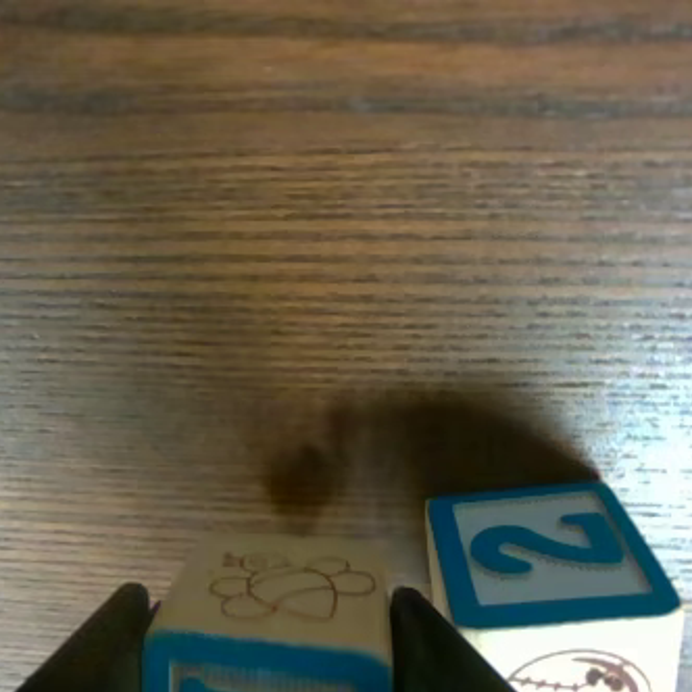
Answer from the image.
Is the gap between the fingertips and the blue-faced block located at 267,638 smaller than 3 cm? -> yep
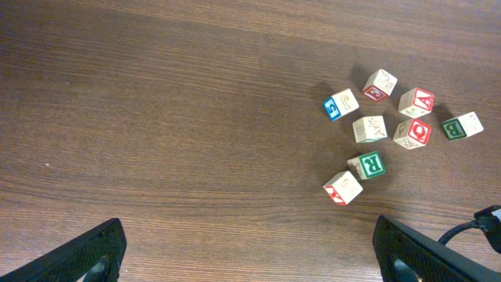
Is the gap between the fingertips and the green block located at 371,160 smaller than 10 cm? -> nope
